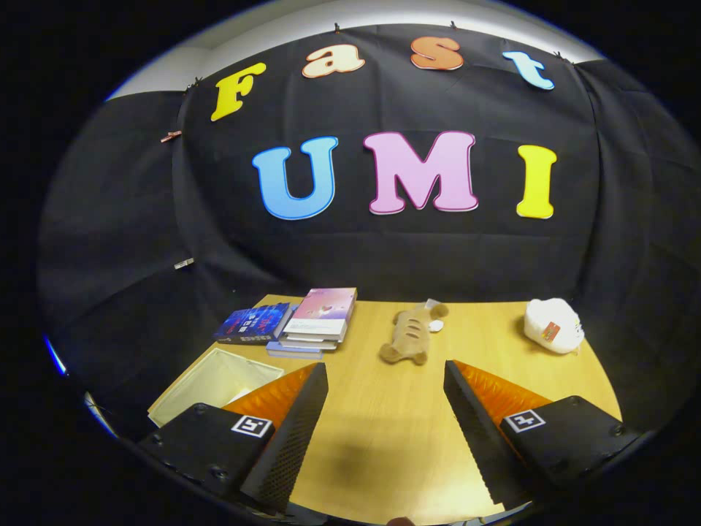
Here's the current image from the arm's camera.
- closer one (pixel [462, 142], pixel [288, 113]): pixel [462, 142]
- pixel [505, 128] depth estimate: 52.7 centimeters
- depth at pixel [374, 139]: 66.4 centimeters
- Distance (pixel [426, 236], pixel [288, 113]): 72.2 centimeters
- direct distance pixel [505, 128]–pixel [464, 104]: 16.0 centimeters
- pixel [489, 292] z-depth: 77.1 centimeters
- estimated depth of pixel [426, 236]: 75.5 centimeters
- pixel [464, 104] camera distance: 53.4 centimeters
